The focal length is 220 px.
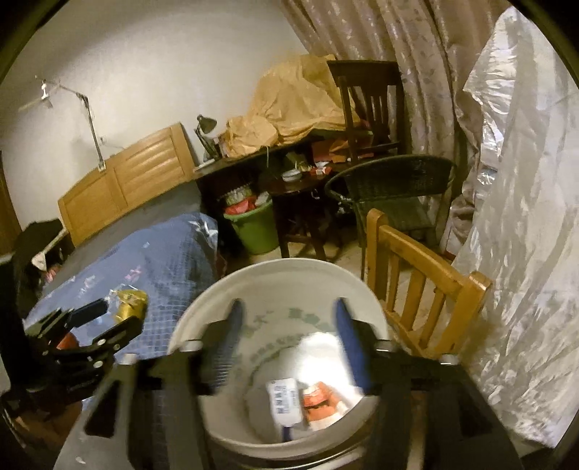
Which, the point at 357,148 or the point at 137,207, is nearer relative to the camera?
the point at 357,148

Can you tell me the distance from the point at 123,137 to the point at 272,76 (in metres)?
1.38

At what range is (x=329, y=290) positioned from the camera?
30.6 centimetres

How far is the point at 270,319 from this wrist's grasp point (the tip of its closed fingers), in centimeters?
25.6

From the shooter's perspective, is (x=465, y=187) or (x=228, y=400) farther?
(x=465, y=187)

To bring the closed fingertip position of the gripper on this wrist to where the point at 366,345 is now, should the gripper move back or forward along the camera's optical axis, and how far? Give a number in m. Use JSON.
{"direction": "back", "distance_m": 0.047}

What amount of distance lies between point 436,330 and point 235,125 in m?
1.66

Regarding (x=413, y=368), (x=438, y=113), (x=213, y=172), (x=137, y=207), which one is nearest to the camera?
(x=413, y=368)

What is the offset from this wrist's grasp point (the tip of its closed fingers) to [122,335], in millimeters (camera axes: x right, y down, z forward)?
(-139, 38, 4)

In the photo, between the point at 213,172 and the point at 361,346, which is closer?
the point at 361,346

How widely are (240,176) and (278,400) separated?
126.8 centimetres

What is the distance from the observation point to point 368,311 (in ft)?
0.74

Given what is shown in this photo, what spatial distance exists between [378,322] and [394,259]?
0.625ft

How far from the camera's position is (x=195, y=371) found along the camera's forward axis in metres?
0.07

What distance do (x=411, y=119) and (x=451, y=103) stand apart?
231 mm

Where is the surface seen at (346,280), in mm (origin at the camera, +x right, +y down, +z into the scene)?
(70, 43, 266)

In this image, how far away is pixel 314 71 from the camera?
1113mm

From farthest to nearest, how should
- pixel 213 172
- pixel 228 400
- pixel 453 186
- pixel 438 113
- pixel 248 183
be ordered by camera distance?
pixel 248 183 > pixel 213 172 > pixel 453 186 > pixel 438 113 > pixel 228 400

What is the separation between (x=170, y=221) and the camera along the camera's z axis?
0.82 m

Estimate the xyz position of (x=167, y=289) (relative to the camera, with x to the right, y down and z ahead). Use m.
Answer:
(-0.247, 0.089, 0.394)

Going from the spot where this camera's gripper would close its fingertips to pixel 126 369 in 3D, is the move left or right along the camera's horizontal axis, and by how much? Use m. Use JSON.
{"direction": "left", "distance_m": 0.063}

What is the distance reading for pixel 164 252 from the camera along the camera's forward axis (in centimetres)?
55.7

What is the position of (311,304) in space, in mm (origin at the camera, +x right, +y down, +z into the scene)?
(35, 93, 346)

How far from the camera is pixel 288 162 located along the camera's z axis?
133.2 centimetres

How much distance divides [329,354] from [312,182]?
2.564 ft

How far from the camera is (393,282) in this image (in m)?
0.38

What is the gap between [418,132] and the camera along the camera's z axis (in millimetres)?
792
